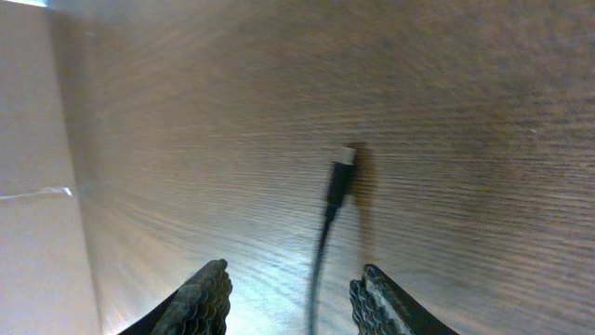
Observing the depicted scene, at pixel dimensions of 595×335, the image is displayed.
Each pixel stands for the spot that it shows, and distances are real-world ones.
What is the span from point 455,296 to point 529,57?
8.2 cm

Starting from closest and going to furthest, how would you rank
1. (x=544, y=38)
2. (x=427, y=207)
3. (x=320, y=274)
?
(x=544, y=38) < (x=427, y=207) < (x=320, y=274)

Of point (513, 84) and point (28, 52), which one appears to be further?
point (28, 52)

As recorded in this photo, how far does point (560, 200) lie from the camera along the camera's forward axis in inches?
3.32

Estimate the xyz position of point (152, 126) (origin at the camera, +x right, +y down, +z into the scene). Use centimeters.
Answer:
(-14.2, -4.0, 30.1)

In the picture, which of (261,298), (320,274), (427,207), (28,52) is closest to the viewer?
(427,207)

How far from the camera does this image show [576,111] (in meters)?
0.080

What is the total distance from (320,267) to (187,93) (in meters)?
0.169

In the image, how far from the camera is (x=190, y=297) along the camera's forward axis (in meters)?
0.068

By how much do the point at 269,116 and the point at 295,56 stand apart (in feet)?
0.120

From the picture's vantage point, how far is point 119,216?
448 mm

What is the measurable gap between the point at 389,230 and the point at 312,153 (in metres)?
0.051

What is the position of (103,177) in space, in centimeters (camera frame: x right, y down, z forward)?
(-31.3, 1.7, 49.0)

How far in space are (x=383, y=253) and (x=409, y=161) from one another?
42 millimetres

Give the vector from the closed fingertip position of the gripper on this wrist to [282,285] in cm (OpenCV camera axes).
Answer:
(-0.7, 3.7, 8.7)

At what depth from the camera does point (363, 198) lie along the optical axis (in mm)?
132

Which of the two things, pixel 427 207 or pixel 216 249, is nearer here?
pixel 427 207

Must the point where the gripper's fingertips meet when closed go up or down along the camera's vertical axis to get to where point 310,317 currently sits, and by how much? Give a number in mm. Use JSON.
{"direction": "down", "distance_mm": 47}

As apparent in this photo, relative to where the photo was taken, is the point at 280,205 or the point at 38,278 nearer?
the point at 280,205

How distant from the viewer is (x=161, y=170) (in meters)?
0.299

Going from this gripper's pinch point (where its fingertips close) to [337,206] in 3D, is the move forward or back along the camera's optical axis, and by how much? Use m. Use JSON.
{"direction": "forward", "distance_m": 0.039}

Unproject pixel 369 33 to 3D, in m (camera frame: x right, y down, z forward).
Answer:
(0.030, -0.053, 0.120)

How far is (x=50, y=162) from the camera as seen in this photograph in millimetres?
686

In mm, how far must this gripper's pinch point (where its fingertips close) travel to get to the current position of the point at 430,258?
55

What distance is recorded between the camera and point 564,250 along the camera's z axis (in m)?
0.085

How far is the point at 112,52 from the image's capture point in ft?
1.198
